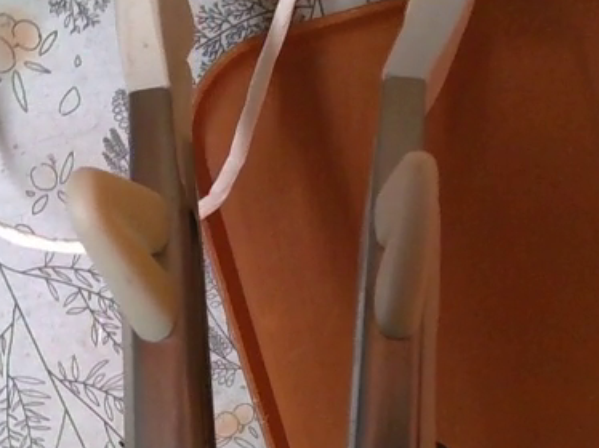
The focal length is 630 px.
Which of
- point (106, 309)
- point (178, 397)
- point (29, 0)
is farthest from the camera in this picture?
point (106, 309)

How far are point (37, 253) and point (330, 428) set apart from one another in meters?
0.12

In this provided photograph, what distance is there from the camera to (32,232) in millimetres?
188

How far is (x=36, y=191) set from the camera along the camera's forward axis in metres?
0.19

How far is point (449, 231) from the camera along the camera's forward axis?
0.766 ft

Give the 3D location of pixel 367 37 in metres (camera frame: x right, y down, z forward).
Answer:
(0.022, -0.061, 0.209)

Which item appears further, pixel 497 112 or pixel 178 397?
pixel 497 112

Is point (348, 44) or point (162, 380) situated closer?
point (162, 380)

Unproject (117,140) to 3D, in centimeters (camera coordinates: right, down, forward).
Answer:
(-5.6, -2.6, 19.2)

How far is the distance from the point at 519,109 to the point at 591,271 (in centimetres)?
7.6

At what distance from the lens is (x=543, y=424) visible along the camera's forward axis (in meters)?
0.26

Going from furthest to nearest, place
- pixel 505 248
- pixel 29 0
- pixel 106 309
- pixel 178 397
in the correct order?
pixel 505 248 → pixel 106 309 → pixel 29 0 → pixel 178 397

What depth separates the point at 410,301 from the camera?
77mm

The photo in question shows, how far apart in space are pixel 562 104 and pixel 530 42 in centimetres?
2.7

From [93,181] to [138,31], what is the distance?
0.03 metres

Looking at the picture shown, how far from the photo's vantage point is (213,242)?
201 mm

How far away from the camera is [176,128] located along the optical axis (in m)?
0.09

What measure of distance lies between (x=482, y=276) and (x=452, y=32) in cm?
15.9

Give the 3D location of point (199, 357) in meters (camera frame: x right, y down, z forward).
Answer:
(-0.013, 0.017, 0.079)

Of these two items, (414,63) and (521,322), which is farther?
(521,322)

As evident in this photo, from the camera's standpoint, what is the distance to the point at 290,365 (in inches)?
8.69

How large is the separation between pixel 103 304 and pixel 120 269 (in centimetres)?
13.3

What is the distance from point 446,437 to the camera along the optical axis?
0.25 metres
